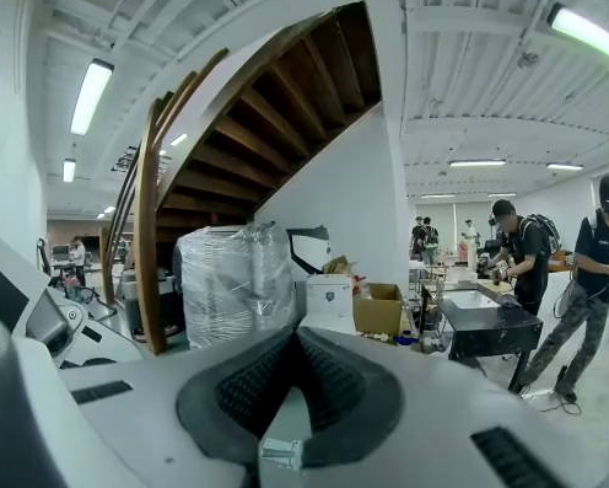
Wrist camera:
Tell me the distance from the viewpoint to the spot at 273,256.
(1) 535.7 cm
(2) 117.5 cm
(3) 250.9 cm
(2) 117.5 cm
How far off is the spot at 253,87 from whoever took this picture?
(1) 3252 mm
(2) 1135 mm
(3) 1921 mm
(2) 1135 mm
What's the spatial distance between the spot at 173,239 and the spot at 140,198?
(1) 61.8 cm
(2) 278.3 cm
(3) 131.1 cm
(1) 61.8 cm
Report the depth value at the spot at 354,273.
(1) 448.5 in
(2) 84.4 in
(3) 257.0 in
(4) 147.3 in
(2) 84.4 in
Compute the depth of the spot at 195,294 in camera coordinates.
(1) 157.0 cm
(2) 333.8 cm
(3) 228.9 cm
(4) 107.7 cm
(4) 107.7 cm
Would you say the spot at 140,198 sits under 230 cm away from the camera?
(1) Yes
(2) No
(1) Yes
